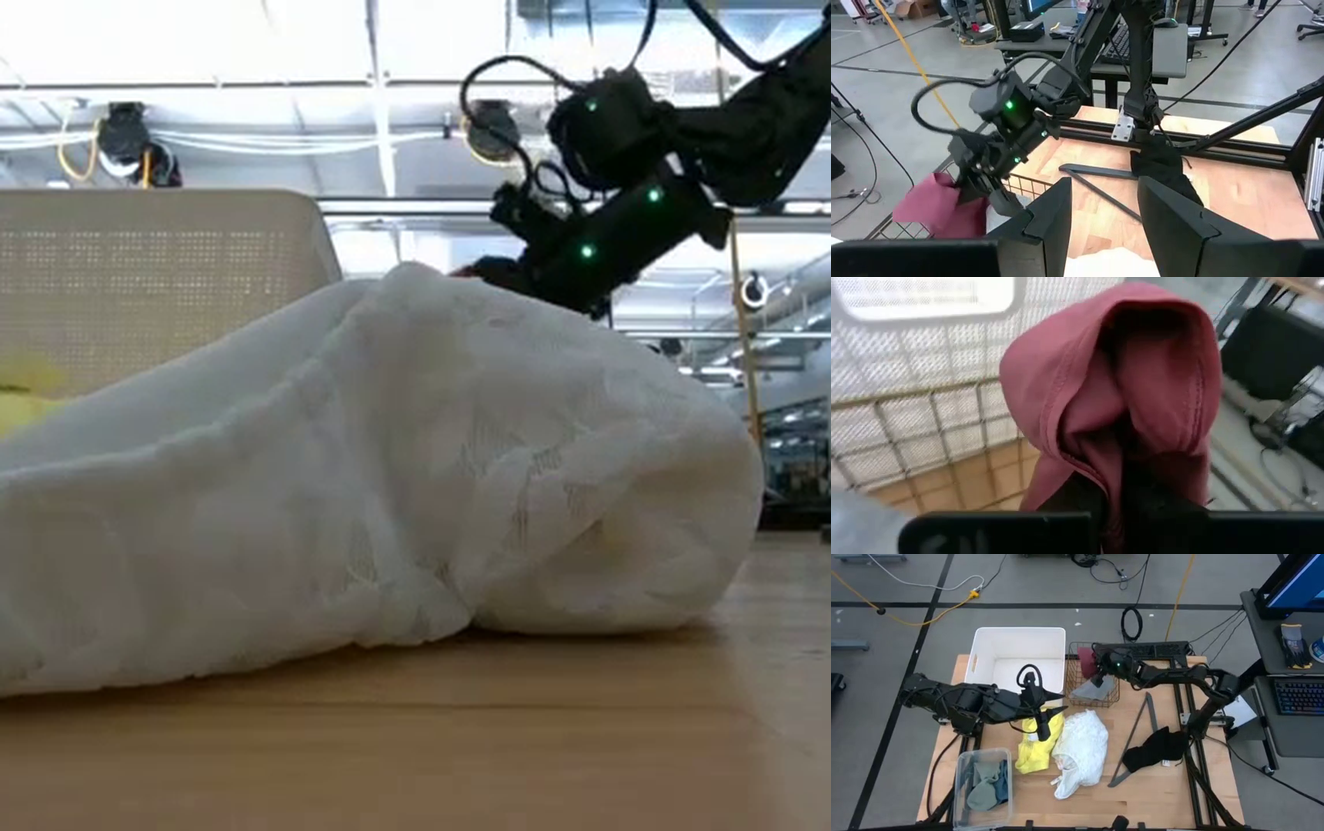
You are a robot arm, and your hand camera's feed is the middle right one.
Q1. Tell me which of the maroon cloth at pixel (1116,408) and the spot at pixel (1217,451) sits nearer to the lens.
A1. the maroon cloth at pixel (1116,408)

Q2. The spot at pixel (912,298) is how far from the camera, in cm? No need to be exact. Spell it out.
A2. thirteen centimetres

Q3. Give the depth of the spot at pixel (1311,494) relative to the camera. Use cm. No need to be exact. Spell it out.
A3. one hundred fifty-two centimetres

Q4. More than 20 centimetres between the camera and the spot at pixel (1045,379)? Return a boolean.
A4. false

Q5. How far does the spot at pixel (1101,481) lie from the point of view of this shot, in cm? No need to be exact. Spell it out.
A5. seven centimetres

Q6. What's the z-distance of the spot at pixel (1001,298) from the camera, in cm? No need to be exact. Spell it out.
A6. fifteen centimetres

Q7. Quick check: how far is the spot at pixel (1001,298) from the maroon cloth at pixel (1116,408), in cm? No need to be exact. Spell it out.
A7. twelve centimetres

